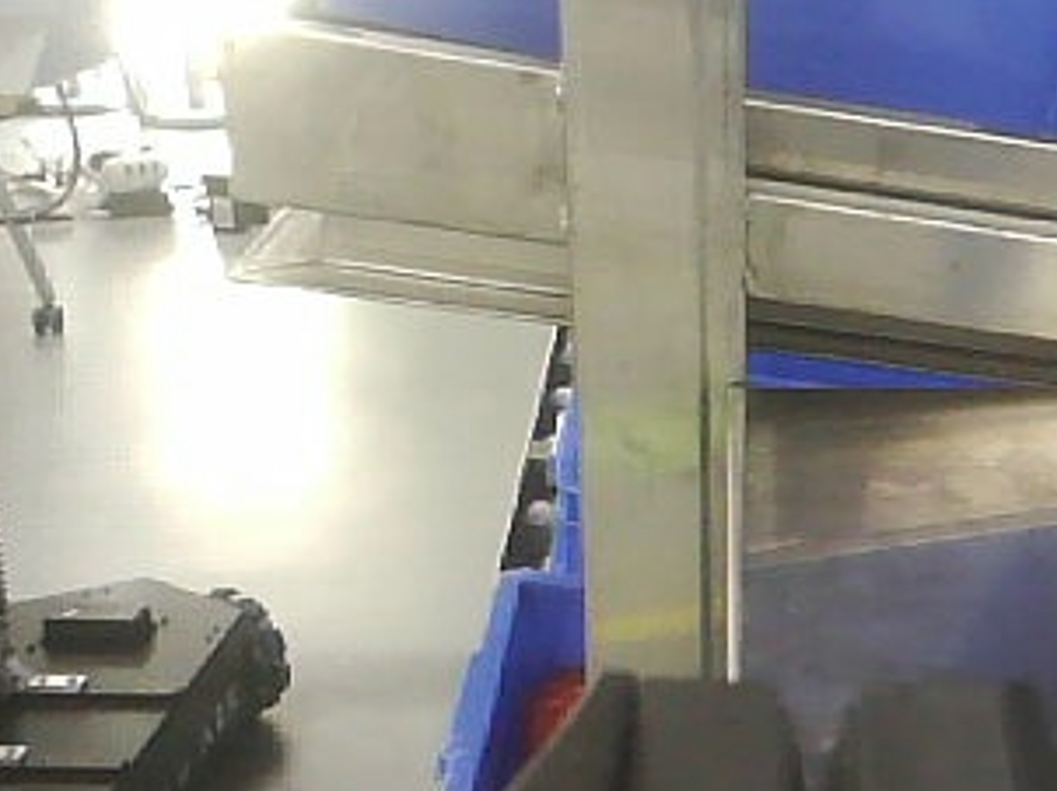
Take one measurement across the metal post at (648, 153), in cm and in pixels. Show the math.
True span ≈ 6.1 cm
Endpoints: (568, 154), (739, 153)
Span in pixels = √((739 − 568)² + (154 − 153)²) = 171 px
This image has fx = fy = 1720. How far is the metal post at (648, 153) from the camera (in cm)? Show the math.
Depth = focal length × true span ÷ span in pixels = 1720 × 6.1 ÷ 171 = 61.4 cm
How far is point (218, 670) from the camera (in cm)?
178.1
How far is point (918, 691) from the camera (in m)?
0.110
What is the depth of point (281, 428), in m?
2.770
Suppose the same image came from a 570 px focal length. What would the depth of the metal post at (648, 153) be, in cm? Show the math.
Depth = focal length × true span ÷ span in pixels = 570 × 6.1 ÷ 171 = 20.3 cm
